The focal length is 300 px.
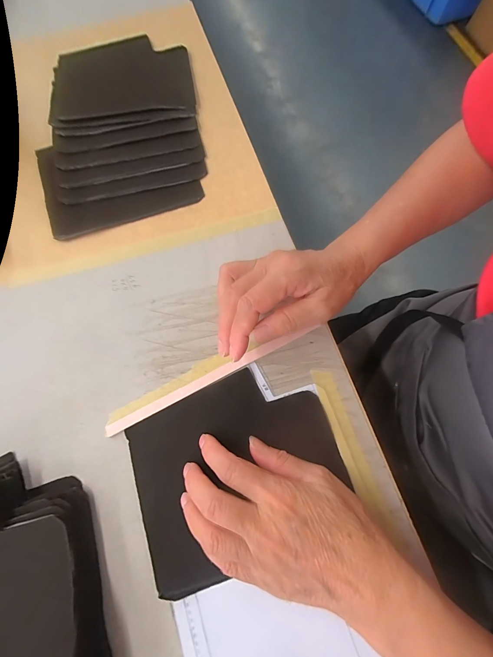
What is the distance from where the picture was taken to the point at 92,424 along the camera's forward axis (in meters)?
0.267

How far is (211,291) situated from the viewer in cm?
30.3

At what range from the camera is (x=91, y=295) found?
30.3cm

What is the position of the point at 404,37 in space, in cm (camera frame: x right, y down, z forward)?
(71.0, -131.1, 132.9)

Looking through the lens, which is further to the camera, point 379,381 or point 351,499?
point 379,381

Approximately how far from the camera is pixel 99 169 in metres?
0.341

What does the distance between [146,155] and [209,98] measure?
12.0 centimetres

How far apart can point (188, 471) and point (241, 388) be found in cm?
8.2

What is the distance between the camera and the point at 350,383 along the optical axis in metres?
0.275

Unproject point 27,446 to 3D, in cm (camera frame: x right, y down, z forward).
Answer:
(-19.3, 10.4, 26.0)

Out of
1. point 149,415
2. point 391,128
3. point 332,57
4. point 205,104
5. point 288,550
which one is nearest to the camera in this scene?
point 288,550

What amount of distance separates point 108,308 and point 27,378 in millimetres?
98

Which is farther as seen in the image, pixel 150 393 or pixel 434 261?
pixel 434 261

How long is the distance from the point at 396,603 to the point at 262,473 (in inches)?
4.14

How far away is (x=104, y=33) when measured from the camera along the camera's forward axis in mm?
427

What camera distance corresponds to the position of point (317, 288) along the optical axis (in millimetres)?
237

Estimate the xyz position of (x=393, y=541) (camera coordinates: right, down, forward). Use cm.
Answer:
(11.7, 17.0, 23.6)

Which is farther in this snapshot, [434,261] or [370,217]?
[434,261]

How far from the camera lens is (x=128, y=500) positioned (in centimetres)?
24.6

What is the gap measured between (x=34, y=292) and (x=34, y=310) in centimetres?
2.0

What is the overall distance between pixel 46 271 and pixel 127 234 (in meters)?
0.091

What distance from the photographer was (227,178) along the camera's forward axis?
346mm

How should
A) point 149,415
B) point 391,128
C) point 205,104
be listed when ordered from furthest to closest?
point 391,128 > point 205,104 > point 149,415
